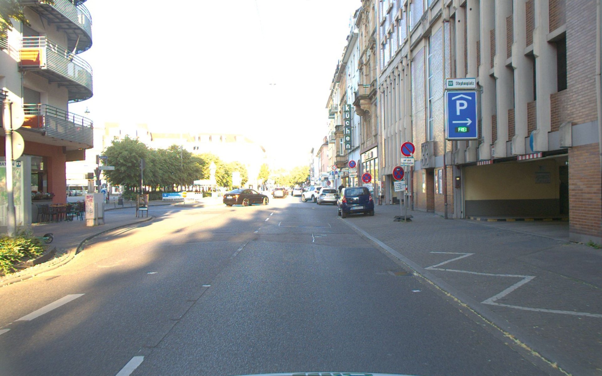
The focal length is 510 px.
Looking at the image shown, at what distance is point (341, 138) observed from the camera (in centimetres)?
6629

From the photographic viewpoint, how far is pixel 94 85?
28.5 metres

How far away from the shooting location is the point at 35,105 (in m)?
24.5

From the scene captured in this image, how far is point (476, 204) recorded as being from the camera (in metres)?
21.3

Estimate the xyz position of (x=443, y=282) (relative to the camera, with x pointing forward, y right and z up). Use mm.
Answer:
(8537, 2317, -1561)

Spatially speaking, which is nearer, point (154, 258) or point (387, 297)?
point (387, 297)

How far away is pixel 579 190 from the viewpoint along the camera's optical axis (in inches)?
462

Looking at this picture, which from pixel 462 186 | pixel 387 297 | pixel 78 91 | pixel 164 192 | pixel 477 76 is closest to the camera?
pixel 387 297

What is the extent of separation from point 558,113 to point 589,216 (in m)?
2.91

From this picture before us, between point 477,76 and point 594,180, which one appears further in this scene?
point 477,76

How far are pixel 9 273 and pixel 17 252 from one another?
2.71ft

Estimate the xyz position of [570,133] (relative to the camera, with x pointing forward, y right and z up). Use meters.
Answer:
(11.87, 6.20, 1.14)

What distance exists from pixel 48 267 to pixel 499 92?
13401 millimetres

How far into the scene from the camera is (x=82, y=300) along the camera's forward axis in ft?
24.1

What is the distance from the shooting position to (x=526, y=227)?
50.8 ft

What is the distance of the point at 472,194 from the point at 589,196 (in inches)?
394

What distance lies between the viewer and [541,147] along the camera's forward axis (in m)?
13.2

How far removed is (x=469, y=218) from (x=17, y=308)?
56.5ft

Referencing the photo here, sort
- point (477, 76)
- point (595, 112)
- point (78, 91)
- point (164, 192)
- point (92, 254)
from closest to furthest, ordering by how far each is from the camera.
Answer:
point (595, 112)
point (92, 254)
point (477, 76)
point (78, 91)
point (164, 192)

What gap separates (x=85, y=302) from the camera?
7158 mm

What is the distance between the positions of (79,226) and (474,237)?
16745 mm

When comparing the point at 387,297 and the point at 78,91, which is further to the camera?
the point at 78,91

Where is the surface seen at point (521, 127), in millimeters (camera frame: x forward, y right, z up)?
(14504, 6185, 1560)
